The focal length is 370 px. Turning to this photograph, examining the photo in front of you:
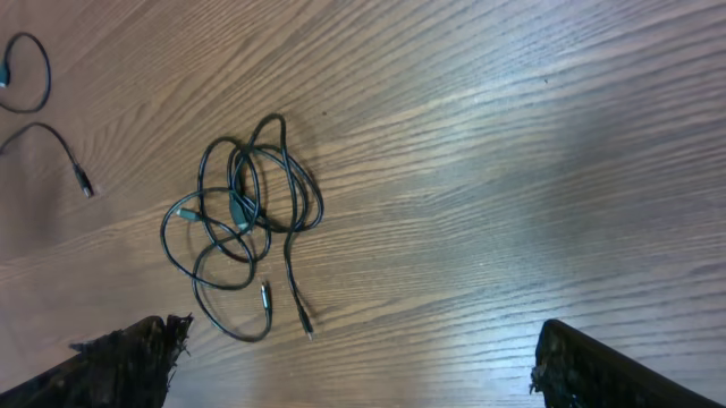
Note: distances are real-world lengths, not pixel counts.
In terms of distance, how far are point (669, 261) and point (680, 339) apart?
0.195ft

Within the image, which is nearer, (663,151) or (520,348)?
(663,151)

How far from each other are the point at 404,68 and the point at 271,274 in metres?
0.260

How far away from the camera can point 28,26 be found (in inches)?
19.69

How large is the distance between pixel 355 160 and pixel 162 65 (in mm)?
258

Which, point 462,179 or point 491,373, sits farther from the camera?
point 491,373

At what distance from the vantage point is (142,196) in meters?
0.481

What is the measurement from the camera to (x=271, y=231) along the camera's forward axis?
398mm

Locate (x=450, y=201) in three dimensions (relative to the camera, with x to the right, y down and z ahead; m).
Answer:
(0.076, -0.001, 0.307)

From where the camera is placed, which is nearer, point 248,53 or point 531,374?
point 531,374

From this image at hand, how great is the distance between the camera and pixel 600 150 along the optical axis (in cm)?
25.3

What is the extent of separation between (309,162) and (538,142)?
201 millimetres

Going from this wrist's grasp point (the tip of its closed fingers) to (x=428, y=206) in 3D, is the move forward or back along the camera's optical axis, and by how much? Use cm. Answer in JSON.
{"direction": "forward", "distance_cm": 22.2}

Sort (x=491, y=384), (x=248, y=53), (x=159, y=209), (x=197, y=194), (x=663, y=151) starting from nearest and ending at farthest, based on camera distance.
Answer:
(x=663, y=151) < (x=491, y=384) < (x=248, y=53) < (x=197, y=194) < (x=159, y=209)

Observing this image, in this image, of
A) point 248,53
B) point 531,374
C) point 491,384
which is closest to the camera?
point 531,374

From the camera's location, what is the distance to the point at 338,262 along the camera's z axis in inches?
14.60

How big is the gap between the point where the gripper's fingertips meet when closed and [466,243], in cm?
23.3

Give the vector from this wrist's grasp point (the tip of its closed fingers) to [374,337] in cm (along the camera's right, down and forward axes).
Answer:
(1.6, 10.2, 27.8)

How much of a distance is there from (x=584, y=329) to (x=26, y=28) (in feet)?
2.464

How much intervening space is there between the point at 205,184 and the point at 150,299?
0.750 feet

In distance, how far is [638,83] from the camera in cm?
23.6

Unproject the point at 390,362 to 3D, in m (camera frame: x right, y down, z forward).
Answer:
(0.031, 0.162, 0.372)

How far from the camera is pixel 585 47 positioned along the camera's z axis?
24.3 cm

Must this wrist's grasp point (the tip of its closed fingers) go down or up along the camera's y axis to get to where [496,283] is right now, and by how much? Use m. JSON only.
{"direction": "down", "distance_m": 0.033}

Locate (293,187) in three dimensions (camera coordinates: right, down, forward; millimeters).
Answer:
(-64, -14, 355)

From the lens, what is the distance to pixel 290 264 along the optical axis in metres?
0.398

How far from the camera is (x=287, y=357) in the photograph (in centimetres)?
43.5
